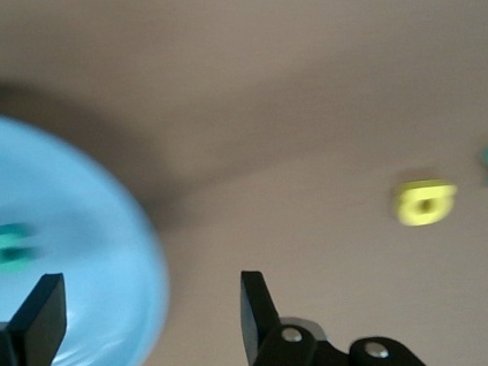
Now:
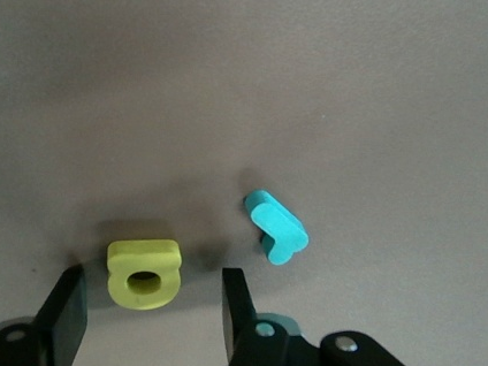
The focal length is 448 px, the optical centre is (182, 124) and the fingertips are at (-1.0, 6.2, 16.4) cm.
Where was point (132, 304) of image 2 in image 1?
[412, 222]
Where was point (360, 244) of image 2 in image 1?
out of view
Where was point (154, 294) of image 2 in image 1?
[428, 214]
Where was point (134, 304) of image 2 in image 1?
[413, 221]
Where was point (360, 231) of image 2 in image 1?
out of view
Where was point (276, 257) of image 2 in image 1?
out of view
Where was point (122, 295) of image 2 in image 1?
[406, 216]
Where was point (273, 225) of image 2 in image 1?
out of view
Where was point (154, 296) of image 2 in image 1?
[428, 215]
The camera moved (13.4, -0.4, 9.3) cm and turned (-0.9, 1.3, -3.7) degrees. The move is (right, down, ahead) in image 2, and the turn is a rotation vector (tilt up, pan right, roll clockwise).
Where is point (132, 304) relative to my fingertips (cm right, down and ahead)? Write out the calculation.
Same point in image 1: (412, 222)
Lens distortion: small
Corrected for the turn = (412, 222) rotated by (0.9, -1.3, 3.7) degrees = (392, 228)
Shift in x = 392 - 132 = 260 px
Pixels from centre = 392 - 182 = 210 px
Depth = (focal length * move right - pixels from centre * move ahead) / shift = (448 * 13.4 - 210 * 9.3) / 260 = (6003.2 - 1953) / 260 = 4050.2 / 260 = 15.6 cm
Right of the camera = (x - centre x) * depth / focal length = (132 - 182) * 15.6 / 448 = -1.7 cm
Down from the camera = (y - centre y) * depth / focal length = (304 - 124) * 15.6 / 448 = 6.3 cm
Offset = (right, down, depth) - fingertips = (-1.7, 6.3, 15.6) - (-1.0, 6.2, 16.4) = (-0.7, 0.1, -0.8) cm
Would closing now pinch that exact spot? yes
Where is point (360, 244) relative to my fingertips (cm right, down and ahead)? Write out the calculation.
Same point in image 1: out of view, so can't triangulate
Estimated depth ≈ 16.1 cm
Right of the camera = (x - centre x) * depth / focal length = (360 - 182) * 16.1 / 448 = 6.4 cm
Down from the camera = (y - centre y) * depth / focal length = (244 - 124) * 16.1 / 448 = 4.3 cm
Offset = (right, down, depth) - fingertips = (6.4, 4.3, 16.1) - (-1.0, 6.2, 16.4) = (7.4, -1.9, -0.3) cm
Would closing now pinch that exact spot? no
